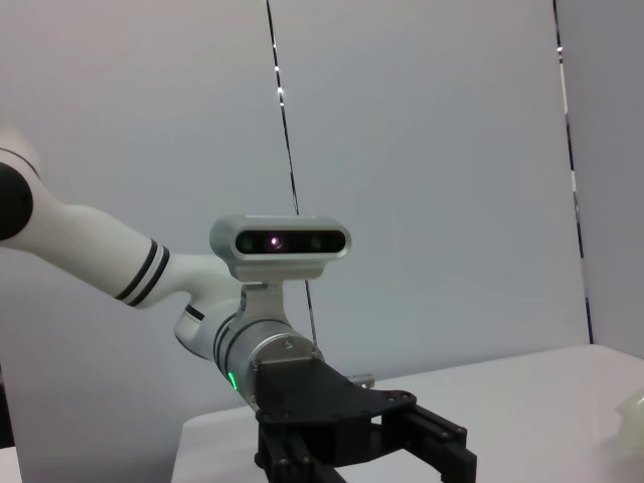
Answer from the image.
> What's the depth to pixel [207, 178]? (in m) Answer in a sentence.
From where the picture was taken, pixel [207, 178] is about 0.820 m away.
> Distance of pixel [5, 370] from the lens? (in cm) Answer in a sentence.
Pixel [5, 370] sits 79.7 cm from the camera.
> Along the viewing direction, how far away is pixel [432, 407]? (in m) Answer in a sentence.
Looking through the camera, pixel [432, 407] is about 0.724 m away.
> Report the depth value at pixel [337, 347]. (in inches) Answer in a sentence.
The z-distance from the camera to pixel [337, 347] is 34.0 in.
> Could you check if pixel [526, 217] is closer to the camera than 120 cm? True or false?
True
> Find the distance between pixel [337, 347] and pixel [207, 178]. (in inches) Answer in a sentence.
Pixel [337, 347] and pixel [207, 178] are 11.7 in apart.
